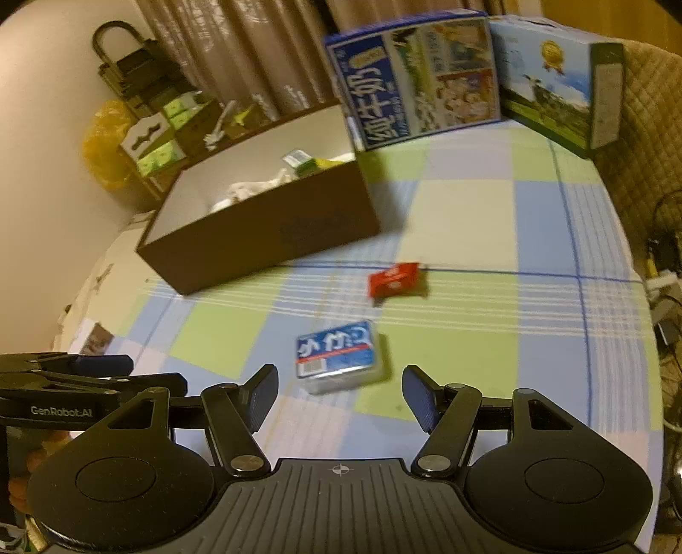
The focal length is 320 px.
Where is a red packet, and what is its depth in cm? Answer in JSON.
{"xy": [399, 279], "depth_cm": 33.4}
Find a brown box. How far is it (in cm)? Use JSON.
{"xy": [197, 249], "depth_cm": 40.8}
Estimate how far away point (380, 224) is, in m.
0.407
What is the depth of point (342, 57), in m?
0.407
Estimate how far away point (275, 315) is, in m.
0.398
